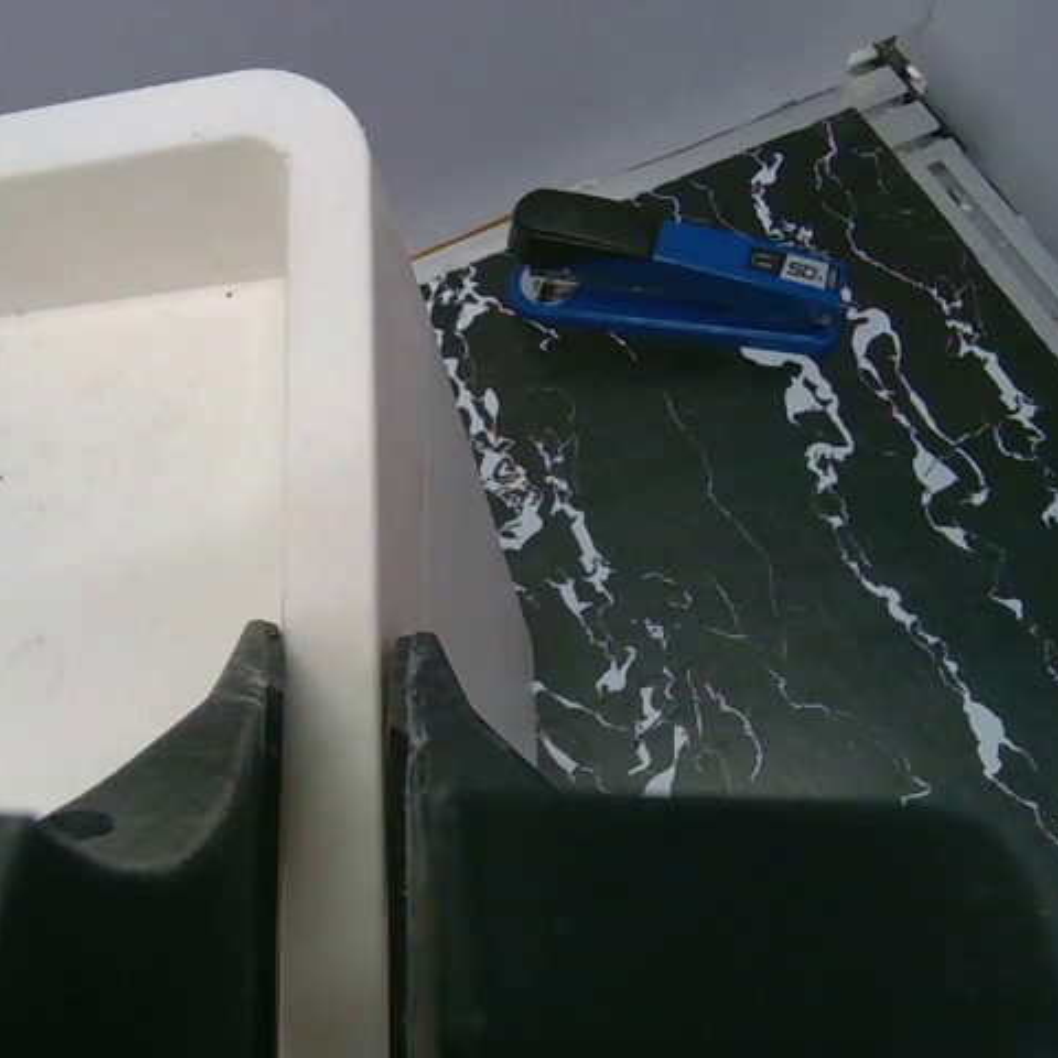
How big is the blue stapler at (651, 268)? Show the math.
True size ≈ 14.7 cm
Opposite edges: (509, 252), (840, 291)
Size in the image = √((840 − 509)² + (291 − 252)²) = 333 px
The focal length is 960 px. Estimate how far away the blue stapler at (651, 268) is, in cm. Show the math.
Depth = focal length × true size / size in the image = 960 × 14.7 / 333 = 42.4 cm
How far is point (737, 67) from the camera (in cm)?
47.8
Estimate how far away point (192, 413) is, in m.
0.186
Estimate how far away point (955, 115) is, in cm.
48.8
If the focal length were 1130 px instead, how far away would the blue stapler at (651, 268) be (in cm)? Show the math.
Depth = focal length × true size / size in the image = 1130 × 14.7 / 333 = 49.9 cm
